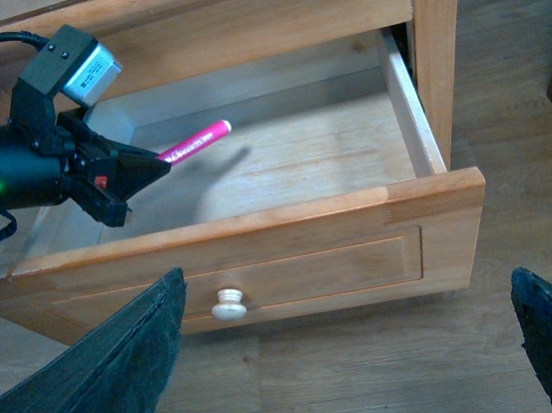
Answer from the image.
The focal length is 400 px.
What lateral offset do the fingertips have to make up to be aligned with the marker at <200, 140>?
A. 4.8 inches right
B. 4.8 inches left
B
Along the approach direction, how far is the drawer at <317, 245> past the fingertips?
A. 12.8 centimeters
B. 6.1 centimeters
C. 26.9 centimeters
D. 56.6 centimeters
A
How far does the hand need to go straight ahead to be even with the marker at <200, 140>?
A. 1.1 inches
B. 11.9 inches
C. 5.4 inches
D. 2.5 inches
B
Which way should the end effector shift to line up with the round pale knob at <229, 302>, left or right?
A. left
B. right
A
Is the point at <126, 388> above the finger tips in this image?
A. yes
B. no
B
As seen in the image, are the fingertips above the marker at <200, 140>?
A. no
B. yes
A
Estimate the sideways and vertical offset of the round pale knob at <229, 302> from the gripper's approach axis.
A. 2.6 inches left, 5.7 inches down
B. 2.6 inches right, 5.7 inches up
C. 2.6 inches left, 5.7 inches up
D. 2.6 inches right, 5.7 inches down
A
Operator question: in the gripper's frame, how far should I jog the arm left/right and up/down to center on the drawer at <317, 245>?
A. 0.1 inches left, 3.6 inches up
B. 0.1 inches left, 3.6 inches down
B
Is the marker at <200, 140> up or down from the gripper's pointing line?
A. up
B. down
B
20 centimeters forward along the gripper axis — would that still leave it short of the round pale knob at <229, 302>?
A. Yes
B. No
B
